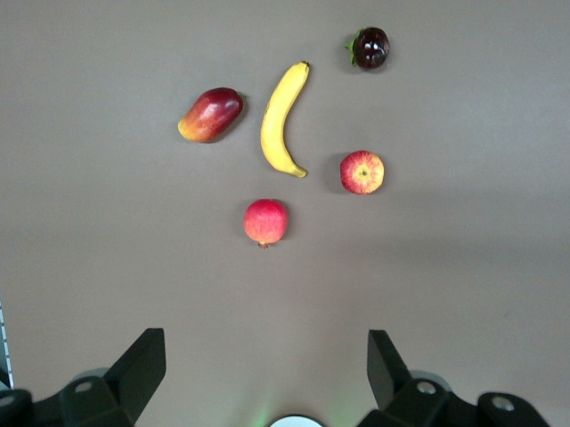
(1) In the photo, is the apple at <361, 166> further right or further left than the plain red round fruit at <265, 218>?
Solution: right
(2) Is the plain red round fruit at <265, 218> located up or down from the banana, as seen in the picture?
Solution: down
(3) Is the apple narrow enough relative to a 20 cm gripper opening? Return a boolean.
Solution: True
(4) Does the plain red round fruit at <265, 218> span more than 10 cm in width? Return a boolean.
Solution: False
